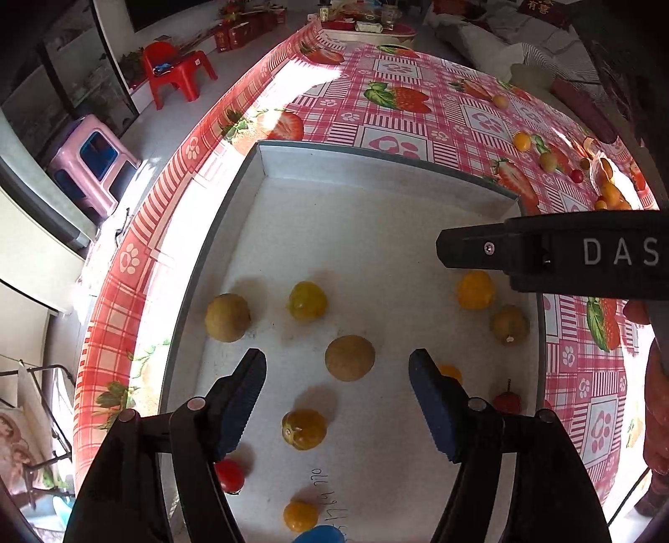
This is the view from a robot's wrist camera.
Can you tell me whether the spot at (274,501) or the spot at (431,216) is closer to the camera? Format: JSON
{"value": "spot at (274,501)"}

I need to know if the spot at (189,383) is closer than 0.2 m to the camera. Format: JSON
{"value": true}

Give me the depth of the spot at (167,247). I need it in metres. Format: JSON
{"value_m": 0.146}

